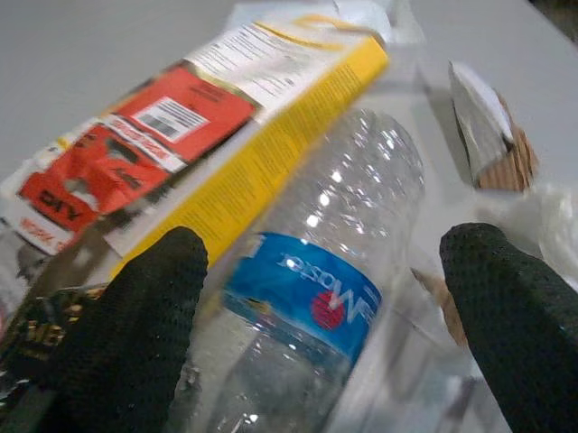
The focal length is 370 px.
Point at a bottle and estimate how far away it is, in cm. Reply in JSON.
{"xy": [274, 356], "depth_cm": 9.7}
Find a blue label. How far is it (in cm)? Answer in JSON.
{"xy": [310, 288], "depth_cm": 10.1}
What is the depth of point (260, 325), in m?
0.10
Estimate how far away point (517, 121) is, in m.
0.22
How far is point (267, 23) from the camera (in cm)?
20.1
